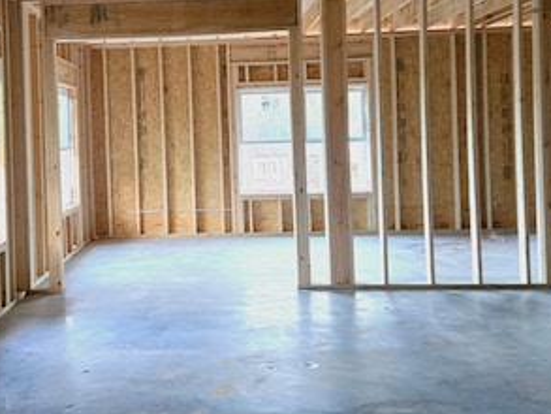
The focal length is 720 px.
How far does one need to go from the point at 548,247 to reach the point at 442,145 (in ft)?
13.7

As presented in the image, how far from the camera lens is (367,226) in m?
11.4

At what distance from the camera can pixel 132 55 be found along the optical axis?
10.8m

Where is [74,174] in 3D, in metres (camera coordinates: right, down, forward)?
(-2.89, -0.46, 10.00)

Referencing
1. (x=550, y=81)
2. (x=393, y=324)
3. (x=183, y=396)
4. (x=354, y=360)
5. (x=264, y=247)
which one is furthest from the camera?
(x=264, y=247)

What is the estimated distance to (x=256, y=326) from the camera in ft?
18.9

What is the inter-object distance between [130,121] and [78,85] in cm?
109

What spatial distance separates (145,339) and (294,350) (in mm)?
1107

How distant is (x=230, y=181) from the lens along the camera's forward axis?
36.7ft

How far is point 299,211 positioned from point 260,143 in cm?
430

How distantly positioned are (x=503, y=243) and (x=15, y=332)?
265 inches

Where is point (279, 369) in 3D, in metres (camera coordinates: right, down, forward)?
(0.00, 1.02, 4.70)

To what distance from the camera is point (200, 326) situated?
576cm

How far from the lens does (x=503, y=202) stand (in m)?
11.3

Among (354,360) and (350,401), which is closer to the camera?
(350,401)

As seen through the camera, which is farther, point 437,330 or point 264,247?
point 264,247

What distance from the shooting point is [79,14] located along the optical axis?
660 cm

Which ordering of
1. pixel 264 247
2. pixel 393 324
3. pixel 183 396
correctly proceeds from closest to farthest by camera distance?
pixel 183 396, pixel 393 324, pixel 264 247

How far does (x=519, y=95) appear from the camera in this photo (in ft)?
22.6

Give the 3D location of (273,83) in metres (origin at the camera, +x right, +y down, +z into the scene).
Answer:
(-0.05, -1.89, 11.01)

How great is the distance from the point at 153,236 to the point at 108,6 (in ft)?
16.7

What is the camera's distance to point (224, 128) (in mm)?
11062
